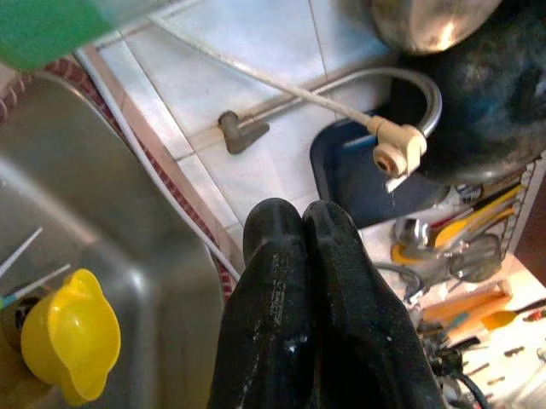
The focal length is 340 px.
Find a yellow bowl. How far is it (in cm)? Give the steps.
Location: (71, 336)
Opposite edges: (42, 299), (107, 374)
Size in the image = √((107 - 42)² + (374 - 299)²) = 99 px
Real size ≈ 10.5 cm
Depth = focal length · real size / size in the image = 340 · 10.5 / 99 = 36.1 cm
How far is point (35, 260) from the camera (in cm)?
39.9
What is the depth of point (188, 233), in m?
0.55
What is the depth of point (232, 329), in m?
0.06
